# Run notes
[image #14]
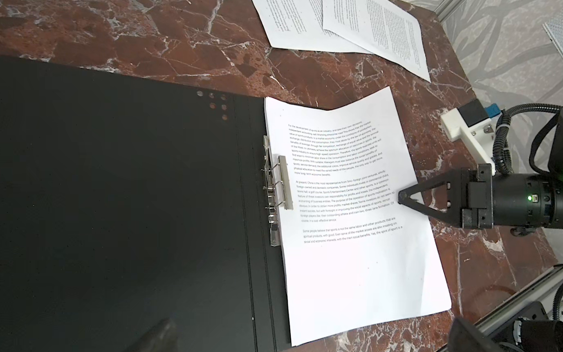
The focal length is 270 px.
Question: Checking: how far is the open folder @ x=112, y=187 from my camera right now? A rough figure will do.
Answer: 30cm

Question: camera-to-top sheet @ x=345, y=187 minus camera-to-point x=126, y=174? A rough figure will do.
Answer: 10cm

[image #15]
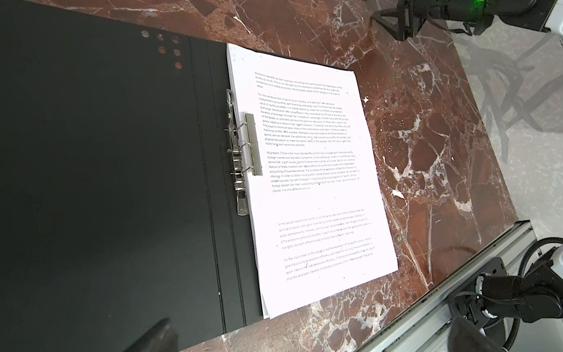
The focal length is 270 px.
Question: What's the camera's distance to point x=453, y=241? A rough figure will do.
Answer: 47cm

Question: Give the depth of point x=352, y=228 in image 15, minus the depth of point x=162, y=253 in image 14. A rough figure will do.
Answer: 8cm

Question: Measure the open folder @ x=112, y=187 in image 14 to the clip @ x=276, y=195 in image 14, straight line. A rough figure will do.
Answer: 17cm

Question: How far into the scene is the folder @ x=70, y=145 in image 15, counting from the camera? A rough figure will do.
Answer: 26cm

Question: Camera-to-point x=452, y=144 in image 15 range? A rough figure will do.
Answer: 55cm

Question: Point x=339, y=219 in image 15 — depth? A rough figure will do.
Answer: 36cm

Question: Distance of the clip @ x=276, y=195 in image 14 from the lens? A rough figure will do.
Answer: 35cm

